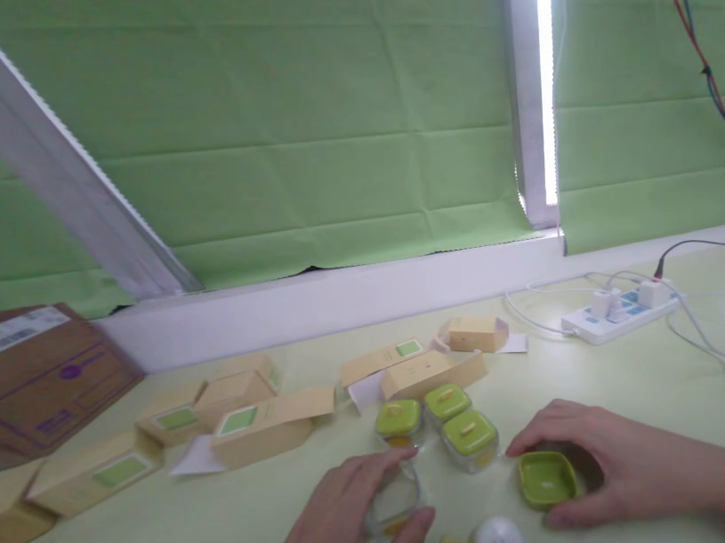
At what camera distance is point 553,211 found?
1.842ft

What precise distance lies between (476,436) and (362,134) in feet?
2.02

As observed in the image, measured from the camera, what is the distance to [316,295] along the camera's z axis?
22.95 inches

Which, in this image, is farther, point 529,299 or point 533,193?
point 533,193

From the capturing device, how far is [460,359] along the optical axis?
0.36 meters

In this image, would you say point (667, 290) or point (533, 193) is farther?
point (533, 193)

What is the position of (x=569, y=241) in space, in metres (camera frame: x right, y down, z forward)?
(0.425, -0.085, 0.515)

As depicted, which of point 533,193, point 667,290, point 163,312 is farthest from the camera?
point 163,312

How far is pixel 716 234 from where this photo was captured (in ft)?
1.63

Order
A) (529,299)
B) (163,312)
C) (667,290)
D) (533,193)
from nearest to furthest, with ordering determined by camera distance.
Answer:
1. (667,290)
2. (529,299)
3. (533,193)
4. (163,312)

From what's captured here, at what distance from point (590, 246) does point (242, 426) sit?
0.69 m

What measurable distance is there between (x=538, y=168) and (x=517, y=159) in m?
0.05

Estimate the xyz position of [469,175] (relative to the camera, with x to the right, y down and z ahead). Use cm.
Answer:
(21.7, -26.9, 56.9)

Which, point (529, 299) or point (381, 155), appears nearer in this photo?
point (529, 299)

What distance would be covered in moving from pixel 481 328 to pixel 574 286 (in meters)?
0.29

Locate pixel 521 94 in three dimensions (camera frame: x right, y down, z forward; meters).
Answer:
(0.285, -0.442, 0.474)

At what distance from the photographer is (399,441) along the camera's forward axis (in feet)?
0.98

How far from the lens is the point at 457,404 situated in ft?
0.97

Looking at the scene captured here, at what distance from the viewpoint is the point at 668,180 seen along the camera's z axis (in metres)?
0.47

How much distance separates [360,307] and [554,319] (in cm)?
35.5

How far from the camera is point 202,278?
2.396 feet

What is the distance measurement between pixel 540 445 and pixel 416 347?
0.21 meters

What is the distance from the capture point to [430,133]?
1.767 ft
